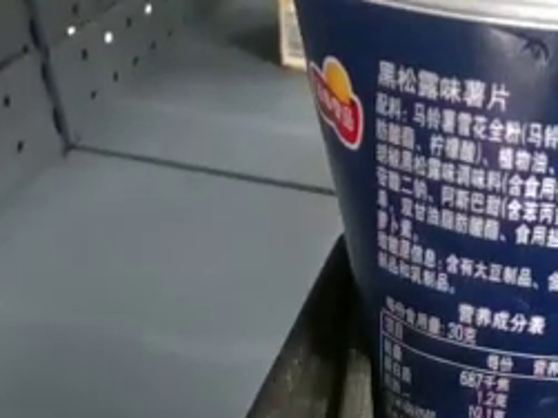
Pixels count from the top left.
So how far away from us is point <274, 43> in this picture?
Its depth is about 23.4 inches.
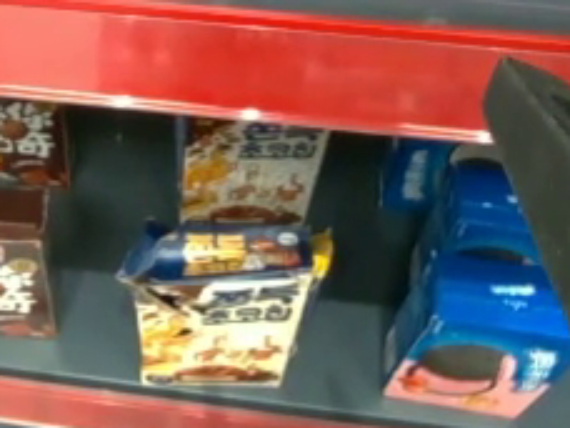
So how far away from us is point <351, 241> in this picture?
Its depth is about 27.2 inches.
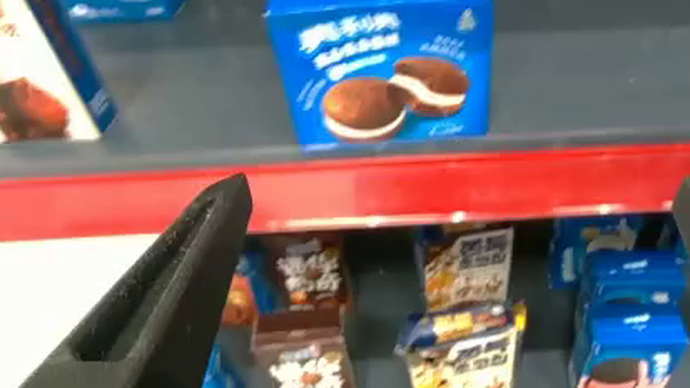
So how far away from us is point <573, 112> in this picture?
Its depth is about 11.8 inches.
